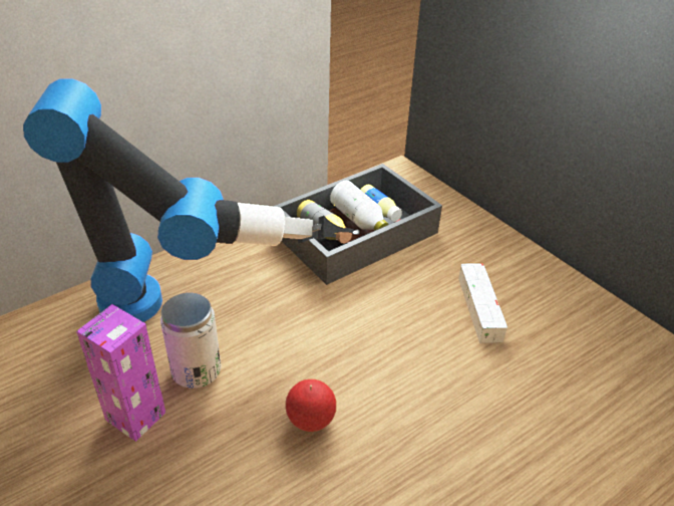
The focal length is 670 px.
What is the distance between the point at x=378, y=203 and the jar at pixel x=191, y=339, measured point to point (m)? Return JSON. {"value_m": 0.57}
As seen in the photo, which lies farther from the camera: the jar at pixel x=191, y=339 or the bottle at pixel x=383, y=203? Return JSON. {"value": "bottle"}
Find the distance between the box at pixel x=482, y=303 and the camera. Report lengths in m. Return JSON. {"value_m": 1.25}
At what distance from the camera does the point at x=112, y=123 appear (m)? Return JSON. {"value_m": 1.55}
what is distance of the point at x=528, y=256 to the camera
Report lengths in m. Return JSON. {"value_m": 1.43}
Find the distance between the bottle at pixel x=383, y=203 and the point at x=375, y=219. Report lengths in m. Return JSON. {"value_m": 0.06}
